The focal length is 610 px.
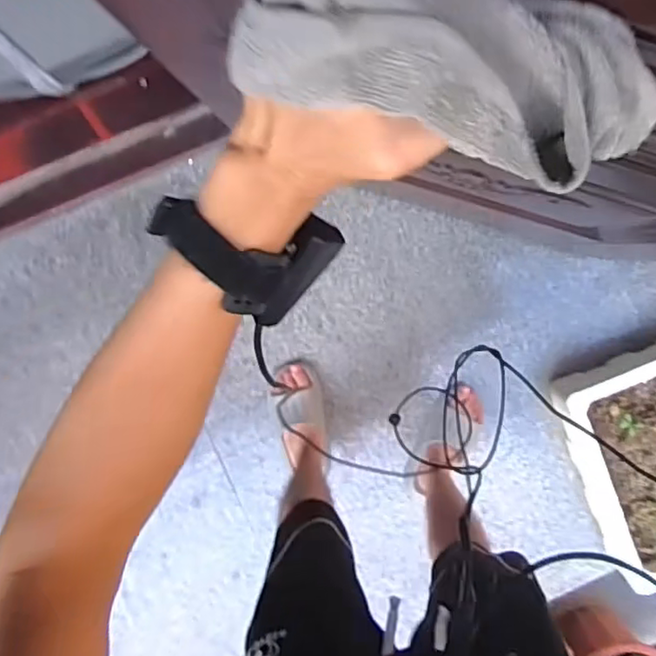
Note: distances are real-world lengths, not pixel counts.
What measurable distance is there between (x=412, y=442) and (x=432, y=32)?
1.19m

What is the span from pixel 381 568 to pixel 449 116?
1305 mm

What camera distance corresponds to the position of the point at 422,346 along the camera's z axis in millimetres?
1340

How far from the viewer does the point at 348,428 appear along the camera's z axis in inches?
53.13

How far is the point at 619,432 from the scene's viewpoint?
1.21 m

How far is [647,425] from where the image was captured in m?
1.20

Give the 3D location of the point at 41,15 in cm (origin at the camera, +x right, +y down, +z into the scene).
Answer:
(-47.8, -53.4, 107.0)

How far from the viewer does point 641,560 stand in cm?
122.9

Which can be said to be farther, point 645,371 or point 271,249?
point 645,371

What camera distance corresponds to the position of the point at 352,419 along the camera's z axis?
4.436 ft

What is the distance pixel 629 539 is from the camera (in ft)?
4.03

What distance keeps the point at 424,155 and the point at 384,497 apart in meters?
1.20

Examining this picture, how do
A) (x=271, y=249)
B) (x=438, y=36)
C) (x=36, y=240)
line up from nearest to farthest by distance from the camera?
(x=438, y=36) < (x=271, y=249) < (x=36, y=240)

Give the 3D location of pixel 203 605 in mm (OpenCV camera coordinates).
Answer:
(-250, 581, 1405)

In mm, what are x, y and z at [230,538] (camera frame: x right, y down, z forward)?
(-194, 442, 1392)

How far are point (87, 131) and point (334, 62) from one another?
1215mm

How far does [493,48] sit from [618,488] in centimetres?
122.7

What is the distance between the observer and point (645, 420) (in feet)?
3.95

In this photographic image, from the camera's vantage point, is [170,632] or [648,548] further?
[170,632]

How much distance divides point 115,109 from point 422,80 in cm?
122.0

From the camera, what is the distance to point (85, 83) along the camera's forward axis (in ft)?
4.07

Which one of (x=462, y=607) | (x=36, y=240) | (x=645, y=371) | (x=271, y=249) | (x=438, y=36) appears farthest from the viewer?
(x=36, y=240)
